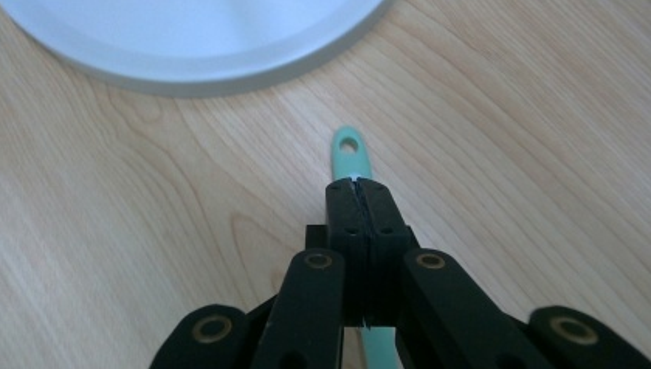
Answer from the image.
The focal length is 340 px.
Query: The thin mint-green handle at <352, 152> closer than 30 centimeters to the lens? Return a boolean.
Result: true
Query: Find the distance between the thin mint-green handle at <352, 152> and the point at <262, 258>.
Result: Around 5.6 centimeters.
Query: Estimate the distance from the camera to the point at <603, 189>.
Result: 14.2 centimeters from the camera.
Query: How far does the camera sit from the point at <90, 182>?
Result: Estimated at 13.5 centimeters.
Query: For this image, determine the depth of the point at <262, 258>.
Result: Depth: 13.1 centimeters.
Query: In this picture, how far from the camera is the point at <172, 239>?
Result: About 13.1 centimeters.
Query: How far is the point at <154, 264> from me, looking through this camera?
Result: That's 12.9 centimeters.
